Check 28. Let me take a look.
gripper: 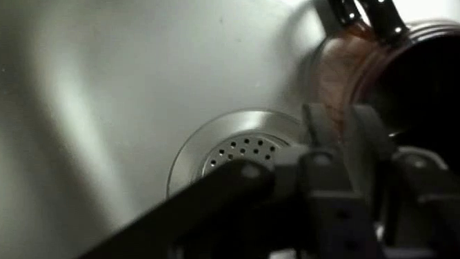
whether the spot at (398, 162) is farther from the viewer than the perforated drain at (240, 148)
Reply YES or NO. NO
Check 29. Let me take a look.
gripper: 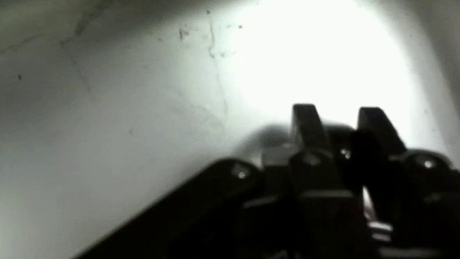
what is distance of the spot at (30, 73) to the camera It's roughly 23.2 cm from the lens.
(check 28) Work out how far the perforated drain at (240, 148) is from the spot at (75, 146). Approximately 10.3 cm.
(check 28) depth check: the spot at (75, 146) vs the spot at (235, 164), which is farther The spot at (75, 146), I'd say.
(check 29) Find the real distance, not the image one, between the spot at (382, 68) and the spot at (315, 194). 16.8 cm or so.
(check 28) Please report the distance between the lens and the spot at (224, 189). Maybe 11.4 cm.
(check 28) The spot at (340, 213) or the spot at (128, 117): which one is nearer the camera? It's the spot at (340, 213).
